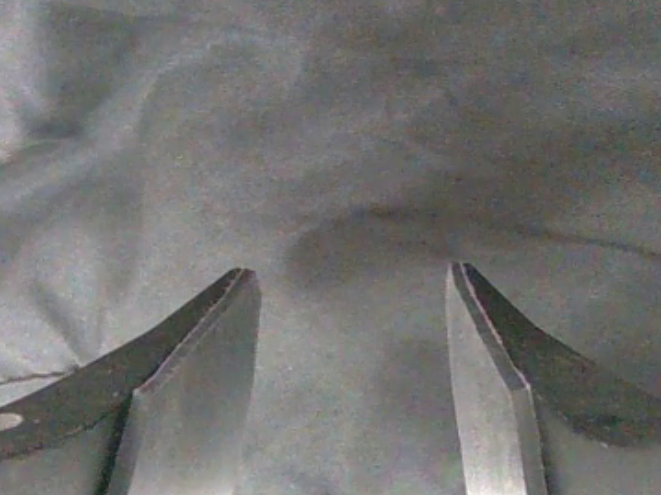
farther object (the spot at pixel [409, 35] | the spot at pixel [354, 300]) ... the spot at pixel [354, 300]
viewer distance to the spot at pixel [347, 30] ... 12 cm
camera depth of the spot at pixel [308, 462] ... 20 cm
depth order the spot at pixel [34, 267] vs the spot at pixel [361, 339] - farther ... the spot at pixel [34, 267]
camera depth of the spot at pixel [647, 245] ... 13 cm
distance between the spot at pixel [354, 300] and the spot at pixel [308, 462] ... 5 cm
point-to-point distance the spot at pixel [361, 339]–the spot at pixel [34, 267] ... 10 cm
